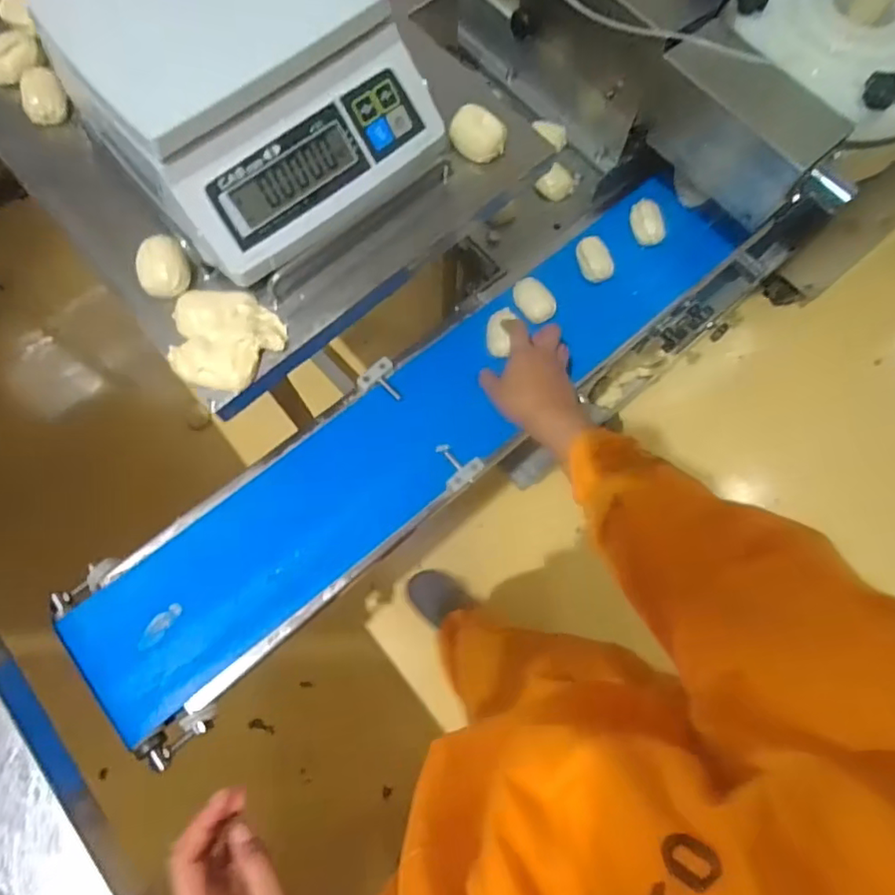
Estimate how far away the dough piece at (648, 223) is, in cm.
79.8
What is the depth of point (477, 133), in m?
0.574
